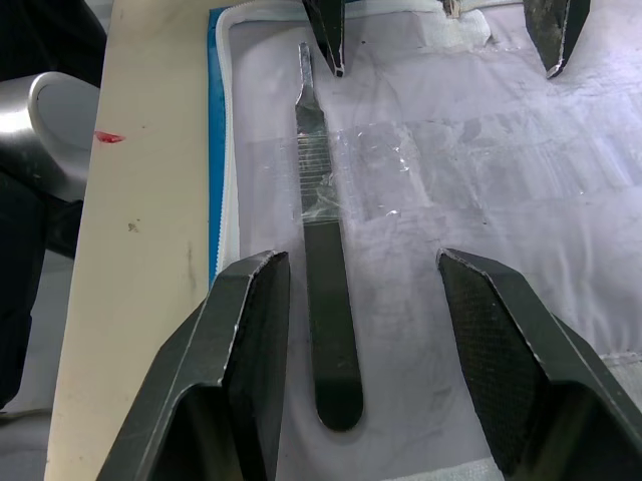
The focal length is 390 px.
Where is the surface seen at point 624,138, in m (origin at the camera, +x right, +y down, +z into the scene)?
(0.096, -0.031, 0.124)

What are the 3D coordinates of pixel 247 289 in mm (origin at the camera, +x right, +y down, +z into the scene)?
(-13, 9, 68)

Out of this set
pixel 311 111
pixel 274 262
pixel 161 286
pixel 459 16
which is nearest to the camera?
pixel 274 262

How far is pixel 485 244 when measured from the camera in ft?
0.355

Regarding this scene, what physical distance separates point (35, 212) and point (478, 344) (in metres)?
0.261

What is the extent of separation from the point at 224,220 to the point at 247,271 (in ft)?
0.137

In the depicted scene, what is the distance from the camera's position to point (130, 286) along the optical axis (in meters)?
0.110

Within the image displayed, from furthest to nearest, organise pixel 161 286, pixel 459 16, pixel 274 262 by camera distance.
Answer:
pixel 459 16 → pixel 161 286 → pixel 274 262

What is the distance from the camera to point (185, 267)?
11.2cm

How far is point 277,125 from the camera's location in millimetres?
128

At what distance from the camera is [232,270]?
76mm

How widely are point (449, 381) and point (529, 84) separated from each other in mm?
104

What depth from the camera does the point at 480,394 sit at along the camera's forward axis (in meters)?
0.076

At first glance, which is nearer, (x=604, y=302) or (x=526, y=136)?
(x=604, y=302)

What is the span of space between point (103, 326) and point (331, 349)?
0.204 ft

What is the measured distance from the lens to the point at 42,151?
0.249 m

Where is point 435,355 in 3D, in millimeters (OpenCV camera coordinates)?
(27, 29, 95)

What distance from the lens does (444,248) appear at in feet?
0.354

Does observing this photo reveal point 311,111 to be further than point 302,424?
Yes

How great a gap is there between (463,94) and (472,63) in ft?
0.053

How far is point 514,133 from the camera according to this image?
125 mm

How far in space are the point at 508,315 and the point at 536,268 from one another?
0.049m

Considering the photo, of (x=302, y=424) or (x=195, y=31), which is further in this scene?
(x=195, y=31)
